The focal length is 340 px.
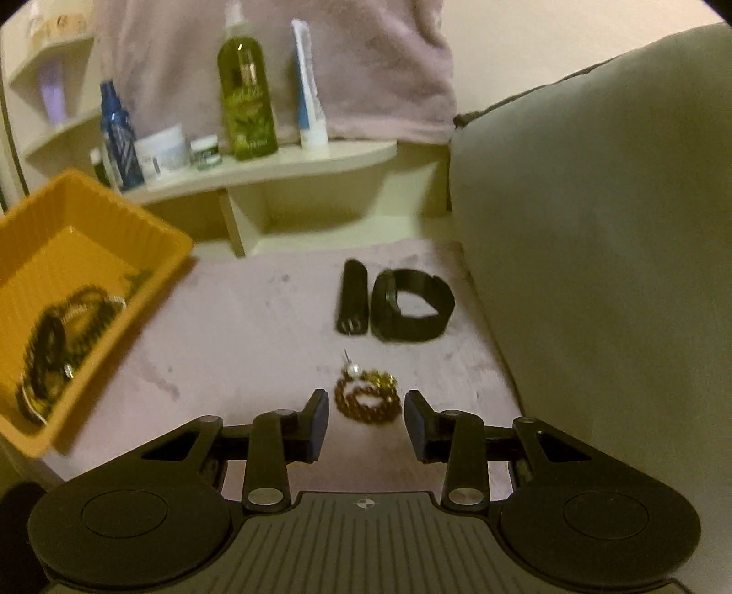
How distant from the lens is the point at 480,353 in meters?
0.215

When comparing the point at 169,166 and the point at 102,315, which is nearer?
the point at 102,315

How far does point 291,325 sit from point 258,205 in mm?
192

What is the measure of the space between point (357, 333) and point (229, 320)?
4.32 inches

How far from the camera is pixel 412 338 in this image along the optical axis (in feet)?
0.744

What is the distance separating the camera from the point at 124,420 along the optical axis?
19.1 cm

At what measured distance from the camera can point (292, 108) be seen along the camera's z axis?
1.006 feet

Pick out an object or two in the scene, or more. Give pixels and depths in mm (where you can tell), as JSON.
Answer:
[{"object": "grey-green cushion", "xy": [595, 228], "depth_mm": 125}, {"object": "black cylinder-shaped case", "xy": [352, 297], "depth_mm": 255}, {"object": "black looped watch band", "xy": [412, 304]}]

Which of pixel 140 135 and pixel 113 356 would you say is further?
pixel 140 135

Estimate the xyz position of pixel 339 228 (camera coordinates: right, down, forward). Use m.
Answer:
(-0.030, -0.099, 0.386)

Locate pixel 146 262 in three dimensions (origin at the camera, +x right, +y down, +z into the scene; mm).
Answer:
(-244, -57, 322)

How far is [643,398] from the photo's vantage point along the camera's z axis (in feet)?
0.338

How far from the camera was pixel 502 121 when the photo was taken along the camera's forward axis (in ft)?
0.676

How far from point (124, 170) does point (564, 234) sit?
445mm

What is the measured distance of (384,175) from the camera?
1.210 feet

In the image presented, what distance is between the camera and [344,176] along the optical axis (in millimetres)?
373

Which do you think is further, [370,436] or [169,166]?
[169,166]

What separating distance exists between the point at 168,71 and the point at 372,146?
267mm
